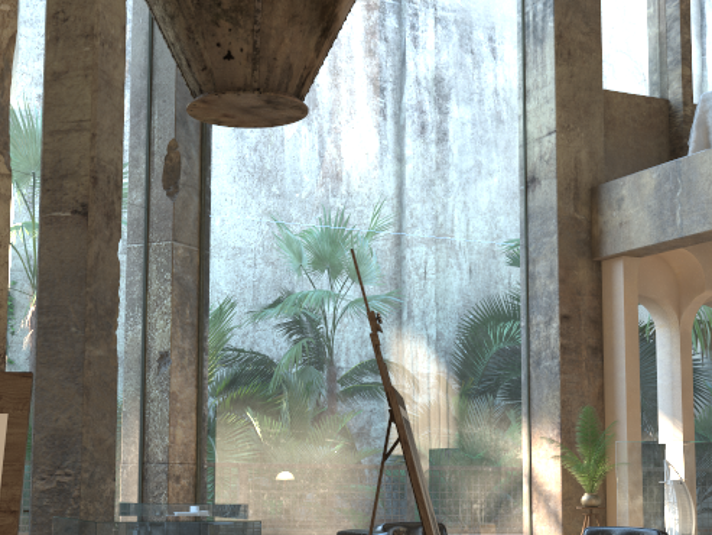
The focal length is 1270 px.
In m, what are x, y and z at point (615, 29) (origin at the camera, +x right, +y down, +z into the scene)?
(11.86, -10.85, 59.62)

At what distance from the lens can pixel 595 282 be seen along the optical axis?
489 inches

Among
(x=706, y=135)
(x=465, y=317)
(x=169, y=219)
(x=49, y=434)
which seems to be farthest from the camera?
(x=465, y=317)

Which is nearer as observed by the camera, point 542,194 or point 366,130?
point 542,194

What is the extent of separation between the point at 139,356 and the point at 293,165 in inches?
592

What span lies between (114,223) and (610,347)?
6851 millimetres

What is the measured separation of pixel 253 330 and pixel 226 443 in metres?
5.71

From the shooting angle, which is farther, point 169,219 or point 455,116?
point 455,116

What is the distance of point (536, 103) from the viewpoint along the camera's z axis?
1280 cm

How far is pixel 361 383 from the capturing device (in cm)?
5172

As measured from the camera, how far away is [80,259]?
6326mm

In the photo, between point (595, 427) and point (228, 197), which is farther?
point (228, 197)

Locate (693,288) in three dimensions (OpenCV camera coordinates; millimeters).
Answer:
(3324, 216, 12752)

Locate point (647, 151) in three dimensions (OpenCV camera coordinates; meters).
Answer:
(2.93, -1.16, 13.08)

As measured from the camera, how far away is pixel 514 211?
188 feet

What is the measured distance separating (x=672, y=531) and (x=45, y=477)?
1677 inches

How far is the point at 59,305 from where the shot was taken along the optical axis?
20.7 feet

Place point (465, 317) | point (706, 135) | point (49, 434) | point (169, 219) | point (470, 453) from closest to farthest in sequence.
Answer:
point (49, 434), point (169, 219), point (706, 135), point (470, 453), point (465, 317)

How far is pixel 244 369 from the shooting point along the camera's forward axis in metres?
49.6

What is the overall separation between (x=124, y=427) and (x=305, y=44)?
32.1 metres

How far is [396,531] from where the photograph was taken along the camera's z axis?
9.25 m

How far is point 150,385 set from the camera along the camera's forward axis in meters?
10.7

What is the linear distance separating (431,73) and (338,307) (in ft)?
42.1
